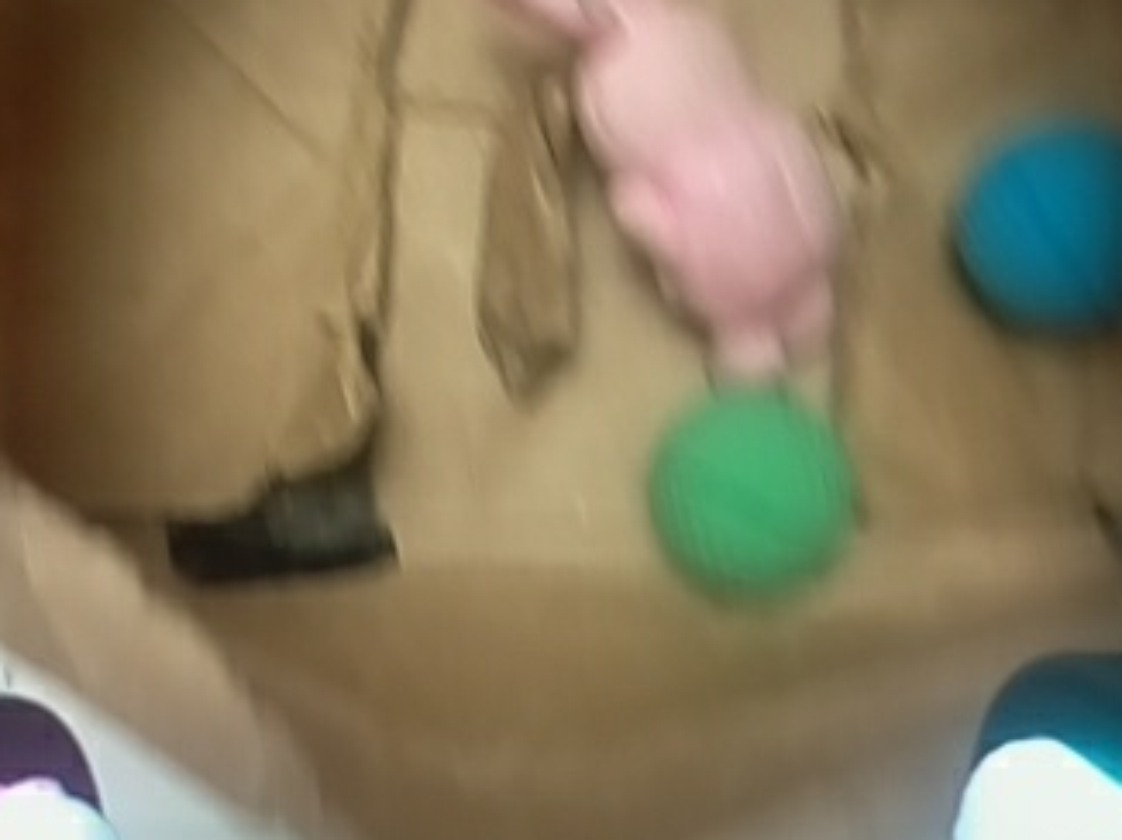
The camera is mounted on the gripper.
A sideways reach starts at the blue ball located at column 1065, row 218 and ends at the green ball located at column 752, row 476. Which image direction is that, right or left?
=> left
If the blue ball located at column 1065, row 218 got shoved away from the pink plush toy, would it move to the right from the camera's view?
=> yes
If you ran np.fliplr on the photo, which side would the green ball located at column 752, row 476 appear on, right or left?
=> left
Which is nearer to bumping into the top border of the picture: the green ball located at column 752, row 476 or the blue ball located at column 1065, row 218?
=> the blue ball
